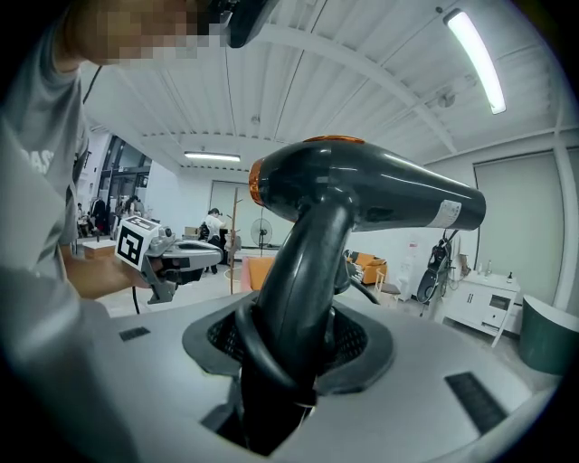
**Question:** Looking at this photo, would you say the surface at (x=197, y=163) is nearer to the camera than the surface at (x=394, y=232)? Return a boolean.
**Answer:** False

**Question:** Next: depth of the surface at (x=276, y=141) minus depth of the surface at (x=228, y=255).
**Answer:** Something like -1.53 metres.

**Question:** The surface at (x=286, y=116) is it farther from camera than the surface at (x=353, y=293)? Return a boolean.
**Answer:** False

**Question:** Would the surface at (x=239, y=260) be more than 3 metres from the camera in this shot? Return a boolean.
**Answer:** True

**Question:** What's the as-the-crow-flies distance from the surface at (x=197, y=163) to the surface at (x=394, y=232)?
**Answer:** approx 5.91 metres

